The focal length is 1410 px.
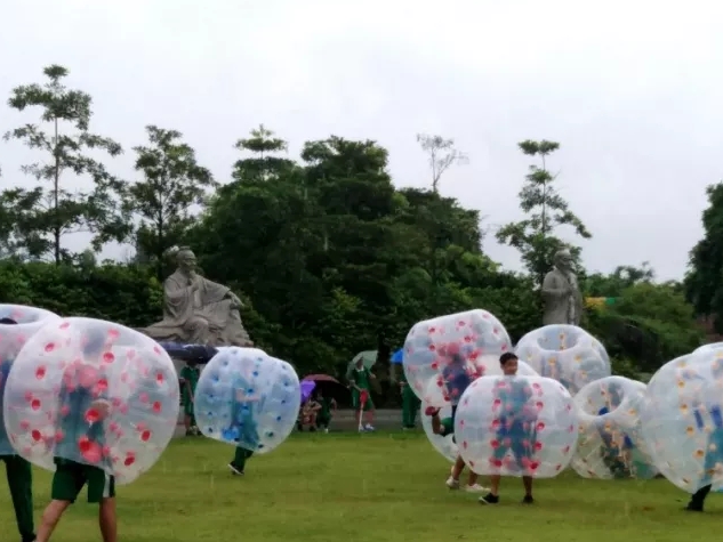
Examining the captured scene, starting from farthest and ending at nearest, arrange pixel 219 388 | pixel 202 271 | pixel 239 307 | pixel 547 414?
pixel 202 271 → pixel 239 307 → pixel 219 388 → pixel 547 414

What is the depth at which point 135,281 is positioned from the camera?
3839 cm

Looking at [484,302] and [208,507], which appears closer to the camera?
[208,507]

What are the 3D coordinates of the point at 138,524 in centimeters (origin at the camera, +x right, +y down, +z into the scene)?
(-217, 247, 1366)

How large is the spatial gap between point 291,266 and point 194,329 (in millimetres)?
8465

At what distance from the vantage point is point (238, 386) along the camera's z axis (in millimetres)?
19105

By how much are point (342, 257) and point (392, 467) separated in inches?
906

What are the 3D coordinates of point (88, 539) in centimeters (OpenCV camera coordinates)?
(-244, 240, 1250)

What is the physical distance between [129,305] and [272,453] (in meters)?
15.2

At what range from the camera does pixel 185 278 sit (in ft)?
107

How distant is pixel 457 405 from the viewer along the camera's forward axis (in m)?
16.4

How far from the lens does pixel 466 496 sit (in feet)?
54.7

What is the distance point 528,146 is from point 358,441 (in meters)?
23.0

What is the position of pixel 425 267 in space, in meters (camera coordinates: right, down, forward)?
(2.15, -0.11, 47.77)

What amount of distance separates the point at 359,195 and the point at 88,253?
9699mm

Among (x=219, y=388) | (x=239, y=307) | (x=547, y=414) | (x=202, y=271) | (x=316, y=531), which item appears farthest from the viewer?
(x=202, y=271)

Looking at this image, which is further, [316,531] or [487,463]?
[487,463]

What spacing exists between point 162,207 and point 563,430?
28.5 metres

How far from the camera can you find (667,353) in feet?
152

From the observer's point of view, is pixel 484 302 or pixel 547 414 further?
pixel 484 302

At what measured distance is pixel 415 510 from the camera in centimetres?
1492

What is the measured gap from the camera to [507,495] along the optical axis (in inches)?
670

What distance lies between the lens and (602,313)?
45.6 metres
